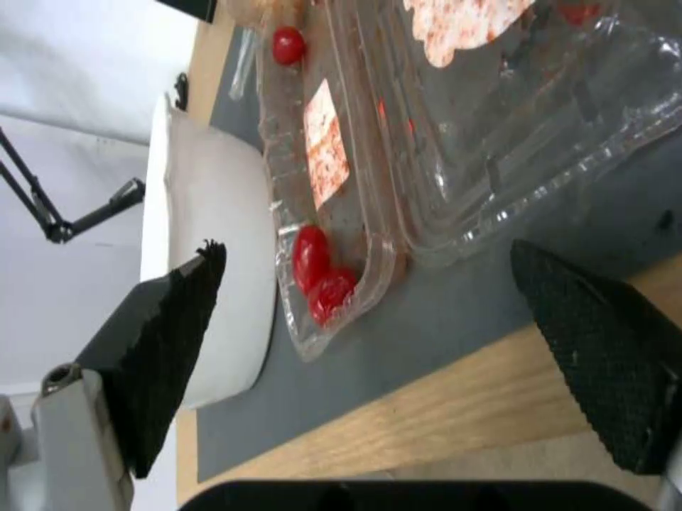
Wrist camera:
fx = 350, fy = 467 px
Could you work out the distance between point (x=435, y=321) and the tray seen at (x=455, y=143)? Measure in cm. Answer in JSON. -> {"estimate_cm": 6.1}
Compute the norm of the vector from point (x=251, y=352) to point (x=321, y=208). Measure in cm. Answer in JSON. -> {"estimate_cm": 11.6}
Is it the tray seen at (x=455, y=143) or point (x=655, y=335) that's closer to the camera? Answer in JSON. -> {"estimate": "point (x=655, y=335)"}
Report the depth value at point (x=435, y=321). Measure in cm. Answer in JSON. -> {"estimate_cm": 16.0}
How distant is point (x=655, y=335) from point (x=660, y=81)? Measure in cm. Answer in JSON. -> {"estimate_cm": 6.1}
